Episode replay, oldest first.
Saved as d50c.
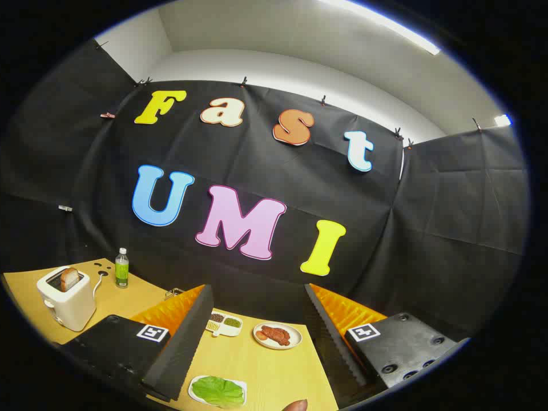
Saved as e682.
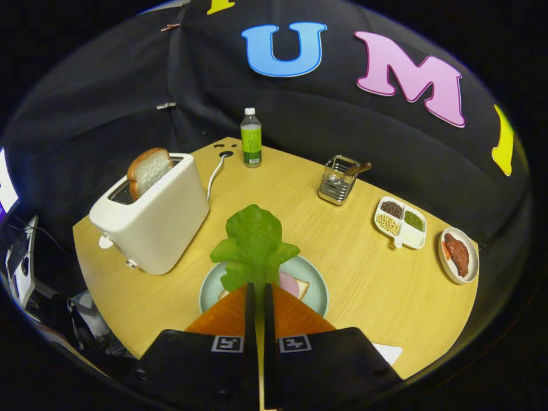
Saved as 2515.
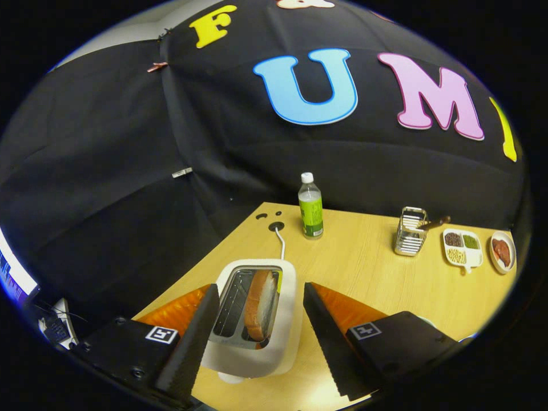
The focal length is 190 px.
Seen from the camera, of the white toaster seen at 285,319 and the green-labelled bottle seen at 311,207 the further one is the green-labelled bottle.
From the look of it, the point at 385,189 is 54.5 cm from the camera.
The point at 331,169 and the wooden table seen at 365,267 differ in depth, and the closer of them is the wooden table seen at 365,267.
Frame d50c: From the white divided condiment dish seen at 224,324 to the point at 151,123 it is 124.8 cm.
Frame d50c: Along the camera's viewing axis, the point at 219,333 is 50.3 cm out.
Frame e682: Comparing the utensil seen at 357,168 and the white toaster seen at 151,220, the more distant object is the utensil.
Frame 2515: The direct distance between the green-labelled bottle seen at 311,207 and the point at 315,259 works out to 15.7 cm.
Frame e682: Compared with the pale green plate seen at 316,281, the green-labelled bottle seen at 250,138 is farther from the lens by 24.3 cm.
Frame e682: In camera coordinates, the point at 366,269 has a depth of 31.3 cm.
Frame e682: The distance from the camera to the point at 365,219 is 41.9 cm.
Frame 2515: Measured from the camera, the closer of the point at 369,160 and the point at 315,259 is the point at 315,259.
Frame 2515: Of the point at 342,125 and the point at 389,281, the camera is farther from the point at 342,125.
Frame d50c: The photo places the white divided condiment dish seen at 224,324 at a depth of 56.7 cm.
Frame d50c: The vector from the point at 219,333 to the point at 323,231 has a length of 67.4 cm.
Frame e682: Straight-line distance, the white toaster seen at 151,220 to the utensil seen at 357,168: 37.7 cm.
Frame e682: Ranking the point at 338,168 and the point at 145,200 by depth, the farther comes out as the point at 338,168.
